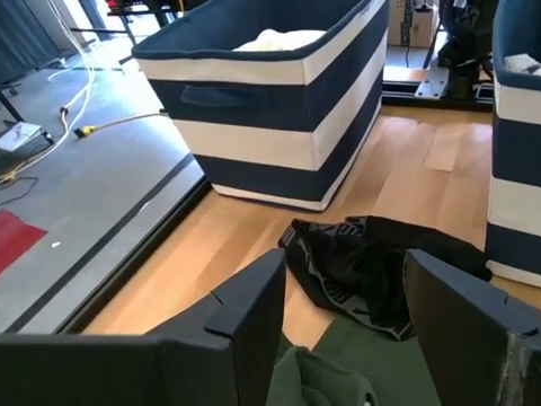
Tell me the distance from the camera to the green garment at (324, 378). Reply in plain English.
34 cm, roughly.
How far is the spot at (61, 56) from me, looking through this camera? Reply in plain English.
514 cm from the camera.
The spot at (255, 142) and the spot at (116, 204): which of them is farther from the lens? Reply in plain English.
The spot at (116, 204) is further.
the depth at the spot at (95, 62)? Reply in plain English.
Maybe 488 cm.
